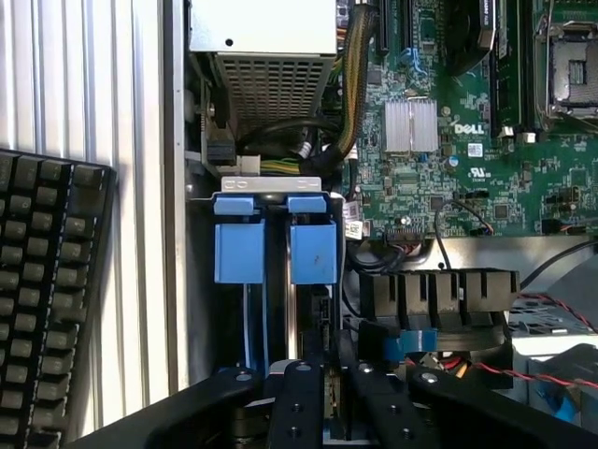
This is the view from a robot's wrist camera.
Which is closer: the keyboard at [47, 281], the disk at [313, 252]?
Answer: The disk.
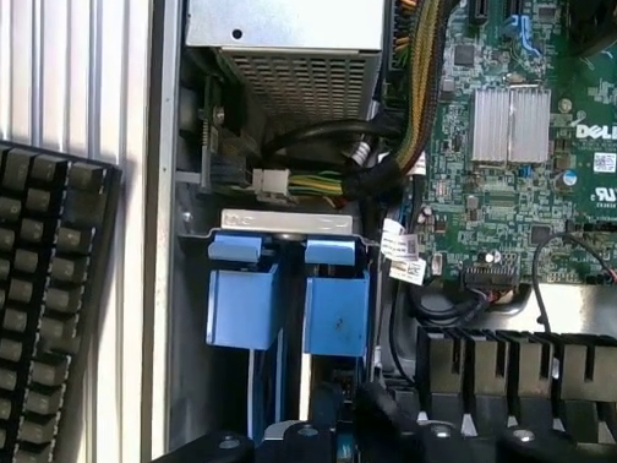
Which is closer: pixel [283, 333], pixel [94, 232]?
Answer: Pixel [283, 333].
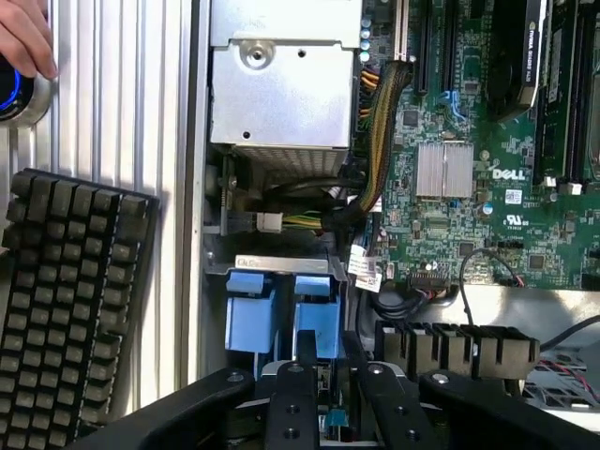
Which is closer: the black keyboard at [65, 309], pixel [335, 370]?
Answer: Pixel [335, 370].
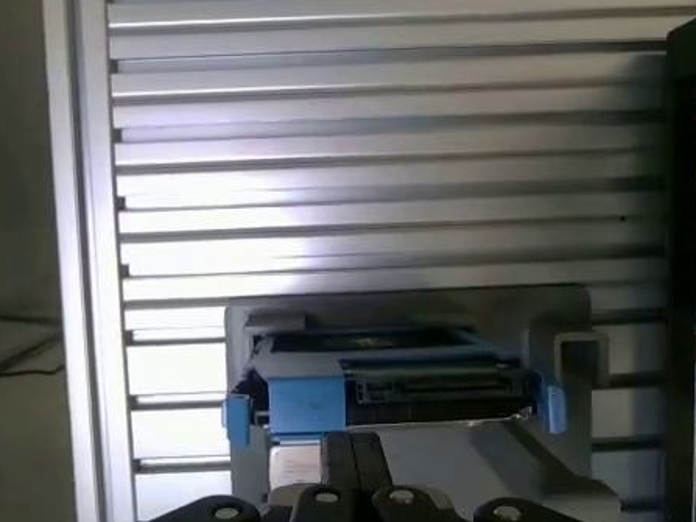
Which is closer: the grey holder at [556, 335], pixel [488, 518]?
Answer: Pixel [488, 518].
